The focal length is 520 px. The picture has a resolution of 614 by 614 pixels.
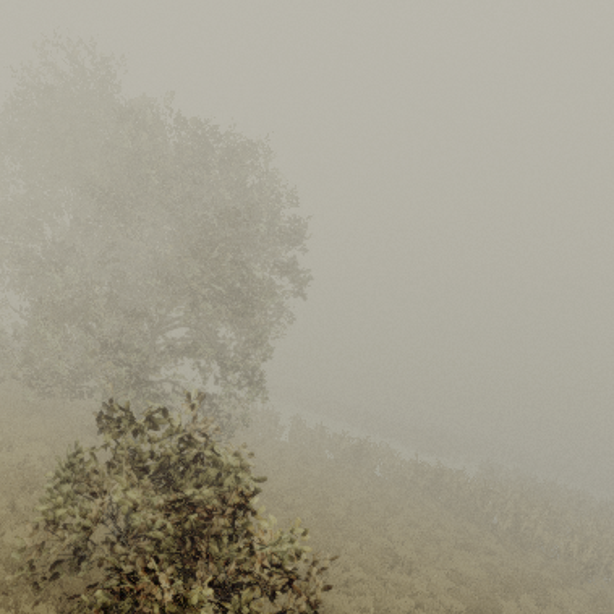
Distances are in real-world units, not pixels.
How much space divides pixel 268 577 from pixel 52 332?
13.4m

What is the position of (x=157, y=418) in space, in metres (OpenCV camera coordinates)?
(-2.20, 1.63, 7.26)

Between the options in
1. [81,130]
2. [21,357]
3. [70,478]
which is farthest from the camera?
[81,130]

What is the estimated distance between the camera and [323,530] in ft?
49.0

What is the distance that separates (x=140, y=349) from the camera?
52.3ft

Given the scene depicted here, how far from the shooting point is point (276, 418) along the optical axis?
103 feet

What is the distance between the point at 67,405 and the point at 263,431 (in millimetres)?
12419

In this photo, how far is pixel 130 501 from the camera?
6.23 meters

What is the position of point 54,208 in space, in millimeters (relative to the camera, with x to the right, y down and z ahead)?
(-11954, -4647, 22866)

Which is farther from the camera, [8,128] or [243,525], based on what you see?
[8,128]

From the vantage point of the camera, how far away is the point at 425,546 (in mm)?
17005

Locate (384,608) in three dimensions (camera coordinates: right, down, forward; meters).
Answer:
(1.56, 6.48, 11.42)

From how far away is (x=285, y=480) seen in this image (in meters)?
19.7

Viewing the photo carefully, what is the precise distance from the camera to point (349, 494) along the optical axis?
21.0m

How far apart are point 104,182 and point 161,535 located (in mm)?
14184

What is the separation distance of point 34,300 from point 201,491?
45.6 ft

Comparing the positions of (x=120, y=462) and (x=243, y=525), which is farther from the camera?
(x=120, y=462)

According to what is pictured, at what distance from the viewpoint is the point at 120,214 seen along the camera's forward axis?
1828 centimetres

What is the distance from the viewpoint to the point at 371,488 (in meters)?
23.8

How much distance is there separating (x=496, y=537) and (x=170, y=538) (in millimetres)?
18565

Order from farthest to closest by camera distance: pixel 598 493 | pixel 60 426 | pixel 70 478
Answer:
pixel 598 493 > pixel 60 426 > pixel 70 478

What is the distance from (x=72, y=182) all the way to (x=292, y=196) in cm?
997

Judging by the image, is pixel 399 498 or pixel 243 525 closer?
pixel 243 525
